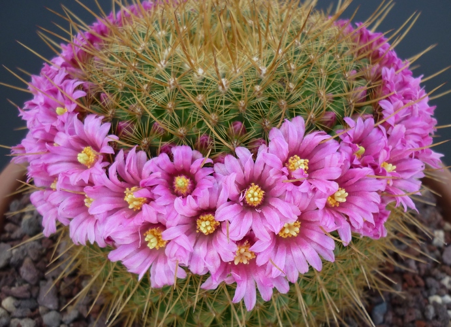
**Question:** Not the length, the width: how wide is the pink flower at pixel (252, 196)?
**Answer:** I'd put it at 0.6 inches.

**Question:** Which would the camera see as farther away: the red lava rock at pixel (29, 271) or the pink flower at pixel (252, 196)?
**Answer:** The more distant is the red lava rock.

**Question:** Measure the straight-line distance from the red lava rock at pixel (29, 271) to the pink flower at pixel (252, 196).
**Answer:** It's about 3.0 inches.

